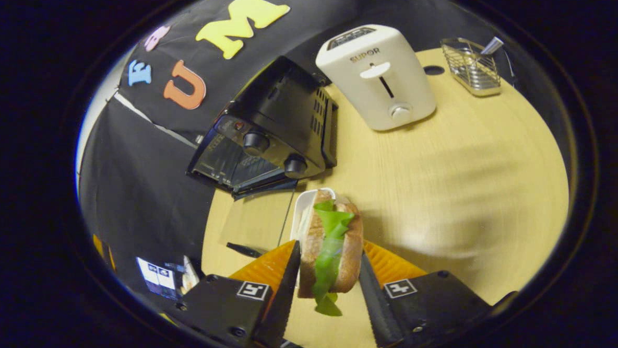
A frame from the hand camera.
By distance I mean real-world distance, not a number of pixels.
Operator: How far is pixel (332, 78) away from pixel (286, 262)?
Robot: My estimate is 236 millimetres.
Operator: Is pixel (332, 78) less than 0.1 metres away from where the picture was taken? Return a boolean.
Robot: False
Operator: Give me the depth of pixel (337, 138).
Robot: I'd say 339 millimetres.
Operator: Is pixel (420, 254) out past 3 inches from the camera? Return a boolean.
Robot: True
